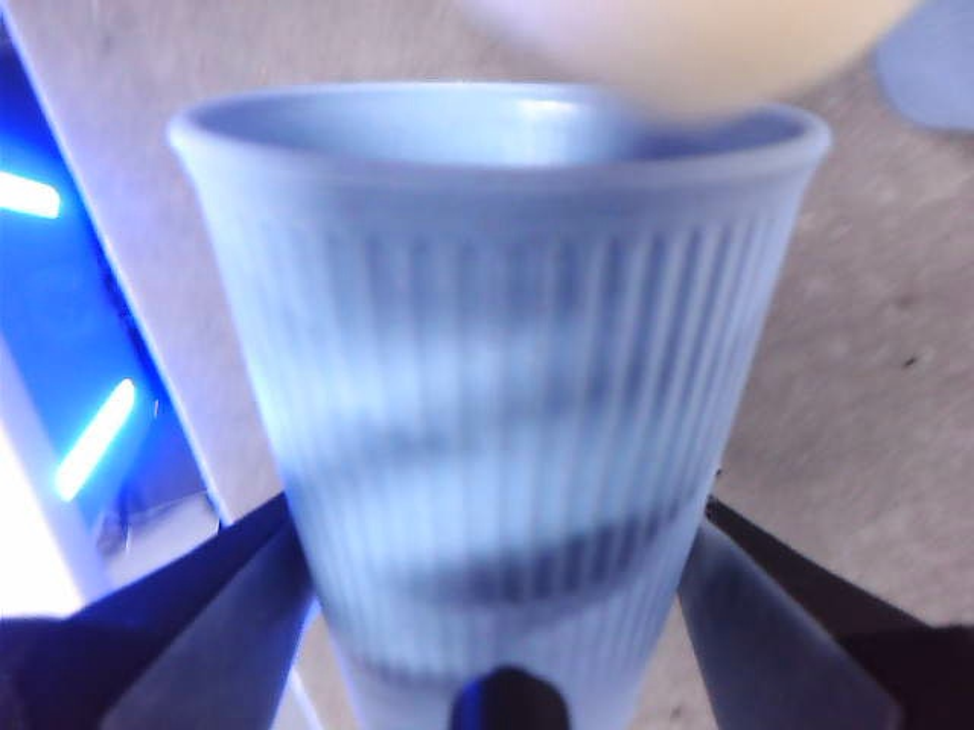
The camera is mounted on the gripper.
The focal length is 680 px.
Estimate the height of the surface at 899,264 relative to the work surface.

Its height is 0.0cm.

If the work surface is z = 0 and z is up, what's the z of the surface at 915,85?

Its height is 1.7cm.

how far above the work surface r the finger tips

I'd estimate 9.9cm.

